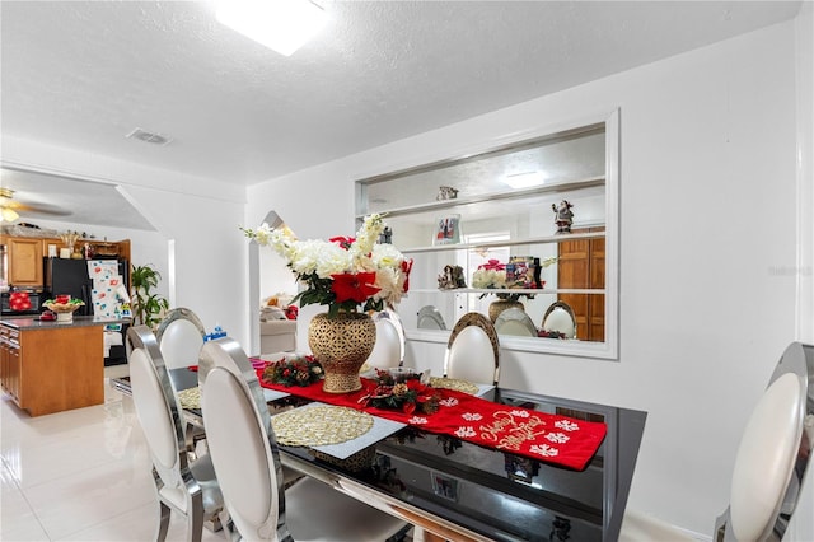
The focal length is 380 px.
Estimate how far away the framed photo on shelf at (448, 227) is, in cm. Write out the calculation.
Opposite edges: (447, 216), (447, 244)
Real size ≈ 22.0 cm
Apparent size = 244 − 216 = 28 px
Depth = focal length × real size / apparent size = 380 × 22.0 / 28 = 298.6 cm
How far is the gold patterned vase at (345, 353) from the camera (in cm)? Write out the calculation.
Opposite edges: (342, 312), (342, 394)
Real size ≈ 32.6 cm
Apparent size = 394 − 312 = 82 px
Depth = focal length × real size / apparent size = 380 × 32.6 / 82 = 151.1 cm
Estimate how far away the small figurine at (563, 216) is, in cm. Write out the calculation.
Opposite edges: (561, 200), (568, 232)
Real size ≈ 20.9 cm
Apparent size = √((568 − 561)² + (232 − 200)²) = 33 px
Depth = focal length × real size / apparent size = 380 × 20.9 / 33 = 240.7 cm
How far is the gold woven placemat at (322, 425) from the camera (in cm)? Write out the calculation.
Opposite edges: (272, 430), (373, 419)
Real size ≈ 32.6 cm
Apparent size = √((373 − 272)² + (430 − 419)²) = 102 px
Depth = focal length × real size / apparent size = 380 × 32.6 / 102 = 121.5 cm
